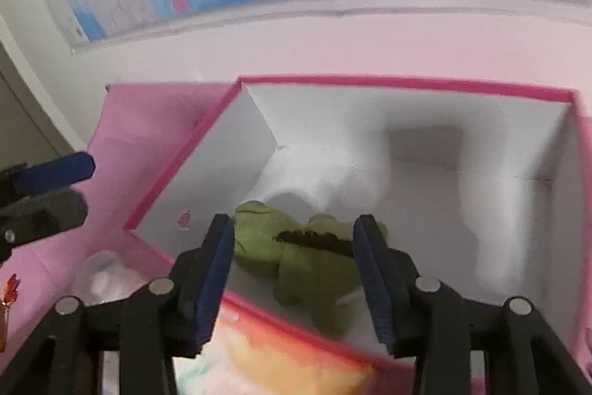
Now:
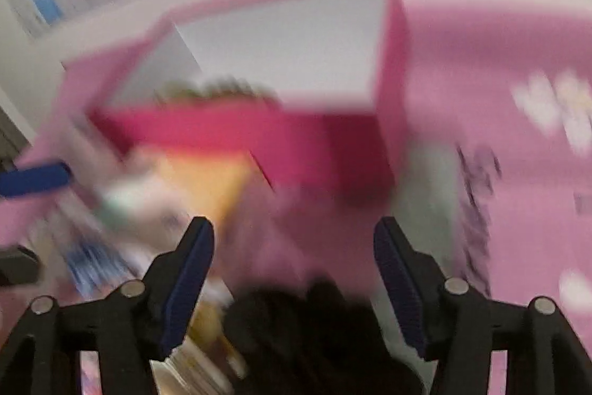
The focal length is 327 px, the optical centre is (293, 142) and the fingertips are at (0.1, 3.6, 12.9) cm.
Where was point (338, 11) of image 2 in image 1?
[490, 120]
